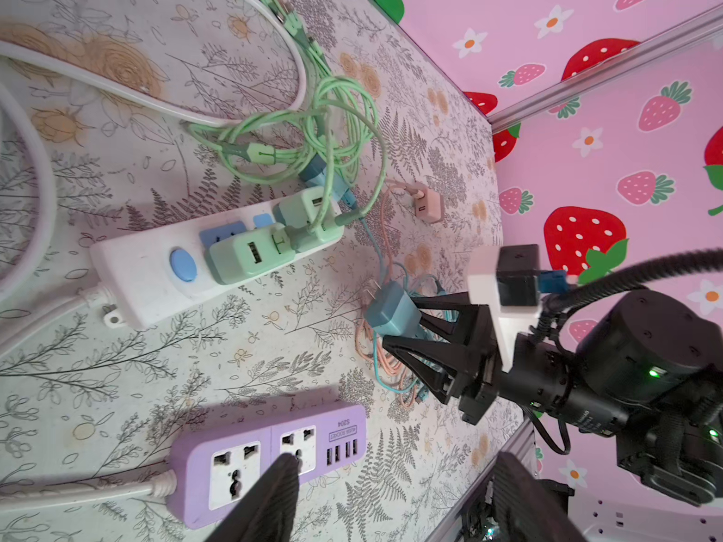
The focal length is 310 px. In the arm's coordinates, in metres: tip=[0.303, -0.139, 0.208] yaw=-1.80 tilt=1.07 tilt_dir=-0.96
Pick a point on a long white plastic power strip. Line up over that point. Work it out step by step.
Long white plastic power strip: pixel (144, 269)
Spot straight below the gripper: (185, 411)
Gap right in the picture ≈ -0.042 m
Gap up in the picture ≈ 0.082 m
Picture right, in the arm's axes = (cos(yaw), sin(yaw)) = (cos(-1.80), sin(-1.80)) = (-0.227, -0.974)
Picture up, in the arm's axes = (-sin(yaw), cos(yaw)) = (0.974, -0.227)
Move = gap right × picture right + gap up × picture up = -0.042 × (-0.227, -0.974) + 0.082 × (0.974, -0.227) = (0.089, 0.022) m
New position = tip + move = (0.303, -0.139) + (0.089, 0.022) = (0.392, -0.117) m
Length of the move = √(0.089² + 0.022²) = 0.092 m
Lined up before moving (within 0.02 m)? 0.092 ≥ 0.02, so no
